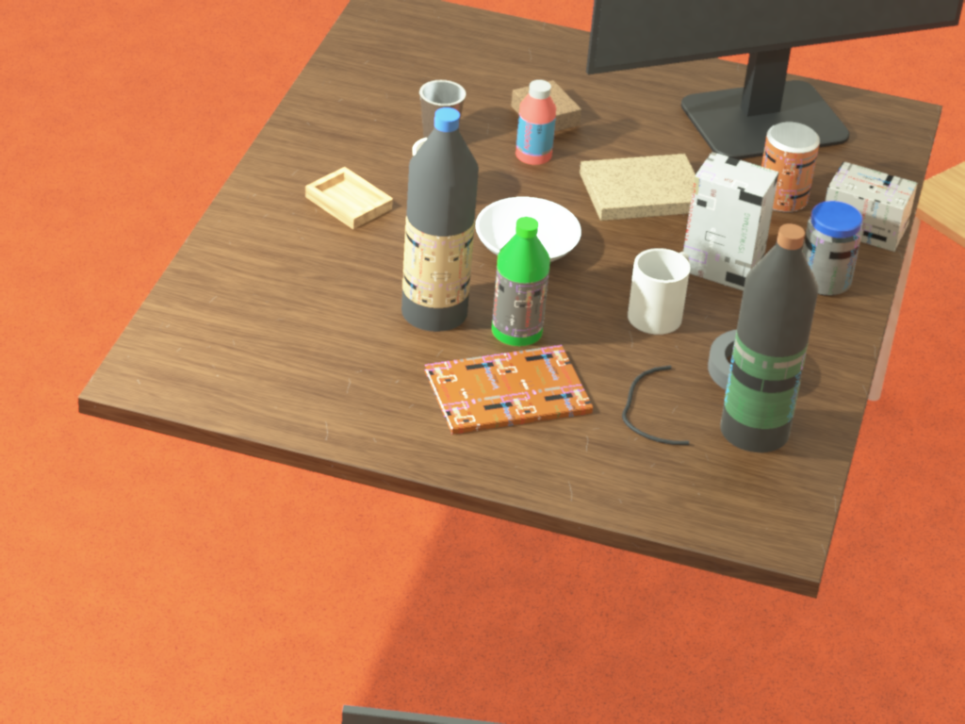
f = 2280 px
**Question:** From the camera, how far is the box at pixel (728, 219)? No need to be exact.
**Answer:** 3.1 m

**Question:** From where this photo was taken, how far away is the tray at pixel (349, 198)? No need to be exact.
**Answer:** 3.2 m

**Question:** What's the distance to the bottle at pixel (770, 346) from the camera position? No need to be exact.
**Answer:** 2.7 m

**Question:** Estimate how far from the lens pixel (800, 363) is. No need to be exact.
**Answer:** 2.8 m

**Question:** Give me the range from the camera to pixel (288, 436). No need to be exact.
**Answer:** 2.8 m

**Question:** For this image, determine the depth of pixel (436, 329). No need to be exact.
**Answer:** 3.0 m

